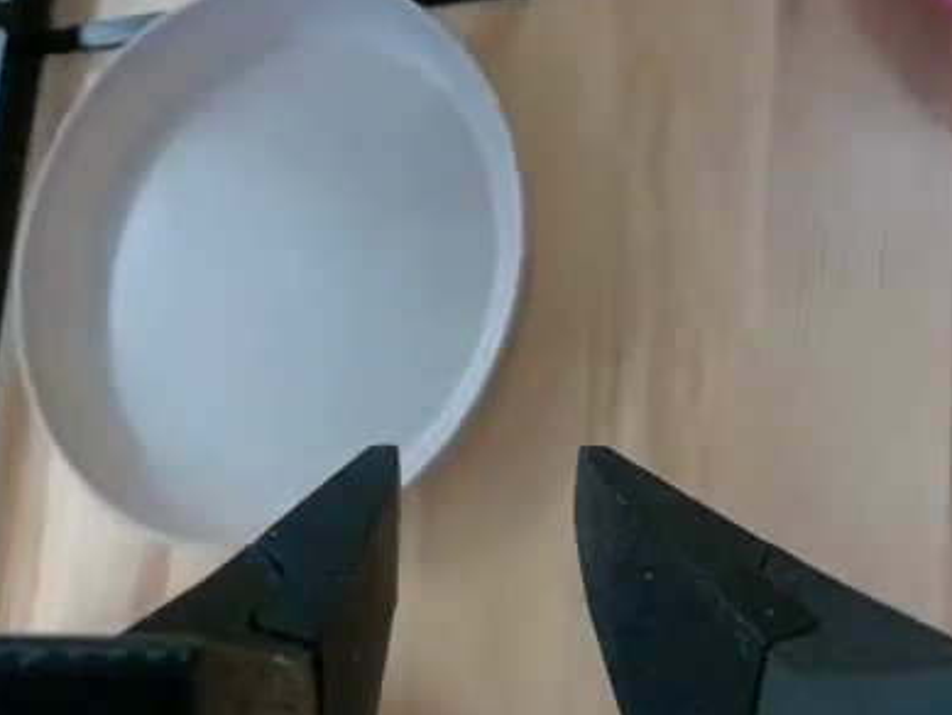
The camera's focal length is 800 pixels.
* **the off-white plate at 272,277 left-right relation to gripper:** Left.
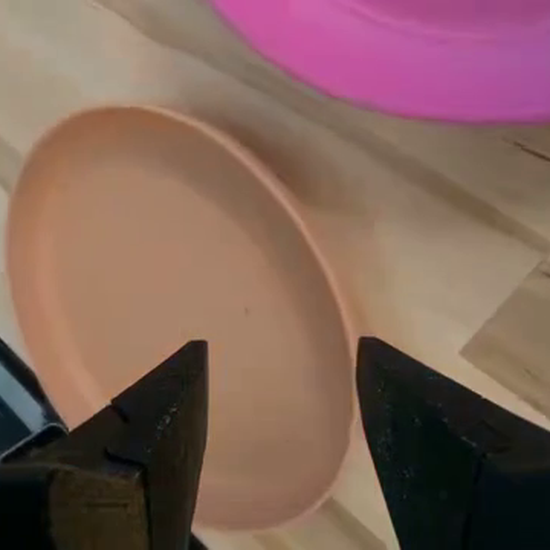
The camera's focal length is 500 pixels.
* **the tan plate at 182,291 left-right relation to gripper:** Left.
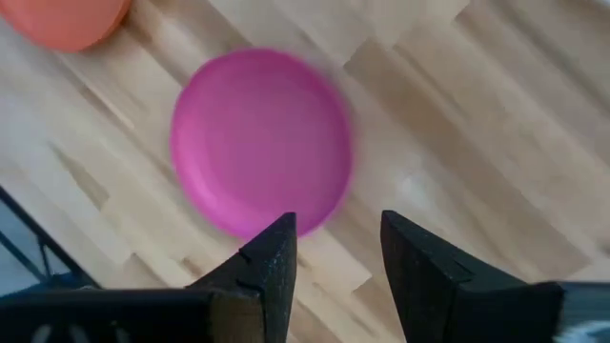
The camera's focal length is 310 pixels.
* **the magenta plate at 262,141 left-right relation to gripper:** Left.
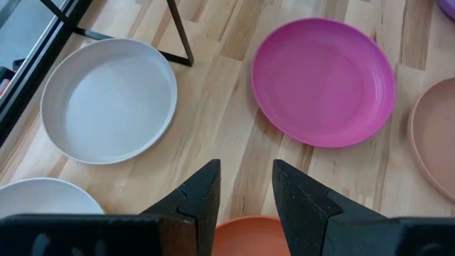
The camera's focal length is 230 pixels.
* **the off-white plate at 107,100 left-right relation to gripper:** Left.
